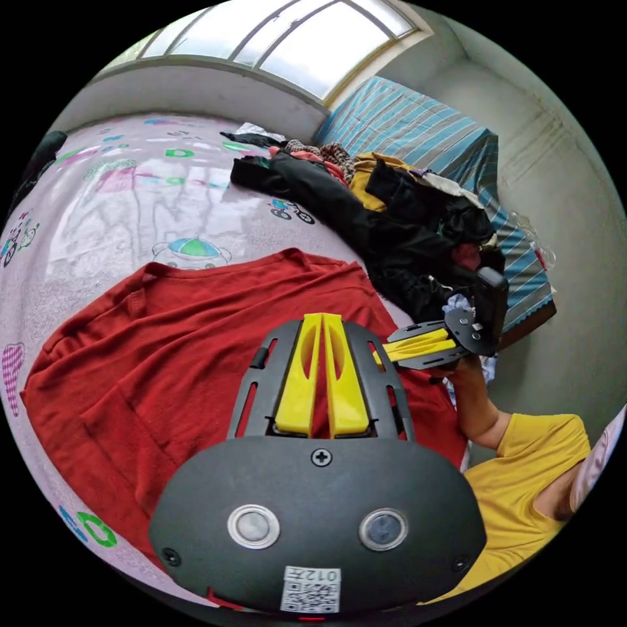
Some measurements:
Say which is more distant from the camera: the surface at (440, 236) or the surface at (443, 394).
The surface at (440, 236)
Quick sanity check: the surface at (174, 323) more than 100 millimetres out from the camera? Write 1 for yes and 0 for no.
1
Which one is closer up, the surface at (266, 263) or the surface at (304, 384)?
The surface at (304, 384)
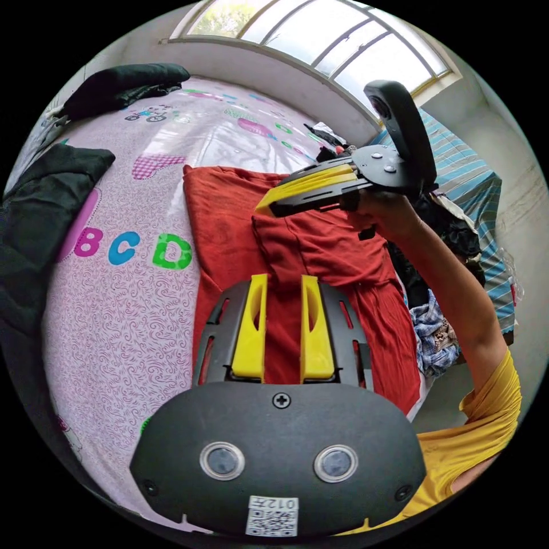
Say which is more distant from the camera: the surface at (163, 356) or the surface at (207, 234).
The surface at (207, 234)
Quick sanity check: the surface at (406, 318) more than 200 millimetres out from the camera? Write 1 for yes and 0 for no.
1
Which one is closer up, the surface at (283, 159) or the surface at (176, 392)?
The surface at (176, 392)
